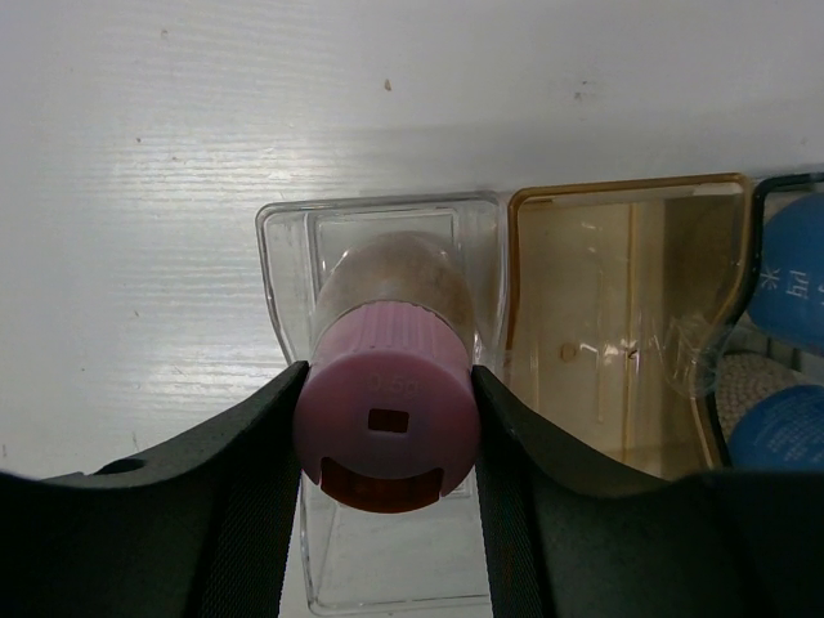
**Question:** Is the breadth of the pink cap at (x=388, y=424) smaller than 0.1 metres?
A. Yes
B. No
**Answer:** A

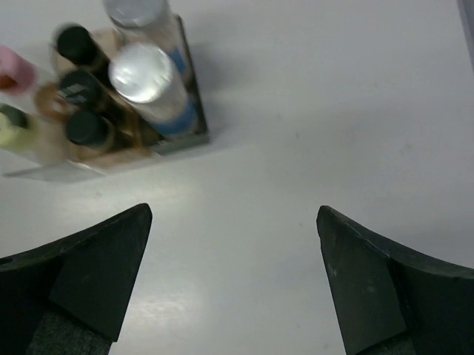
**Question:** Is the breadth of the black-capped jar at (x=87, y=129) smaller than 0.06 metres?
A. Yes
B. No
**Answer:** A

